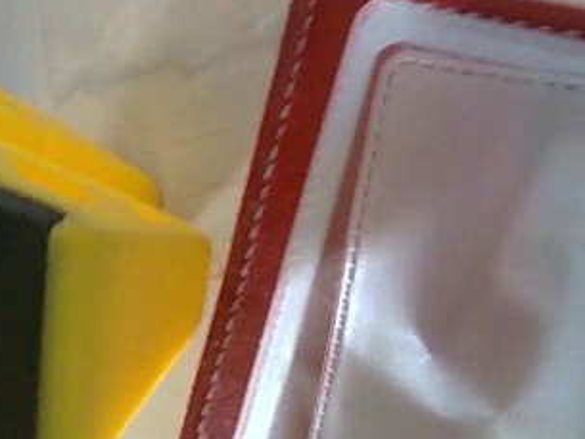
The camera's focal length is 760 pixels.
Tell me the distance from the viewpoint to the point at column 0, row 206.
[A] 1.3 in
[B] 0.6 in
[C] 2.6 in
C
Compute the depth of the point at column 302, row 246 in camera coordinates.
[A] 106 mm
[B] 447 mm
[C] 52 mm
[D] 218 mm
A
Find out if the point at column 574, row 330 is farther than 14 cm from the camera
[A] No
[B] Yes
A
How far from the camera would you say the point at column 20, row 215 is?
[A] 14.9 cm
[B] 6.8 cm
B
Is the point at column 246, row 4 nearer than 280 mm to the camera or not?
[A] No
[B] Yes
B
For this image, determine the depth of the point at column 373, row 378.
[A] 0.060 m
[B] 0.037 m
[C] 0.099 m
C
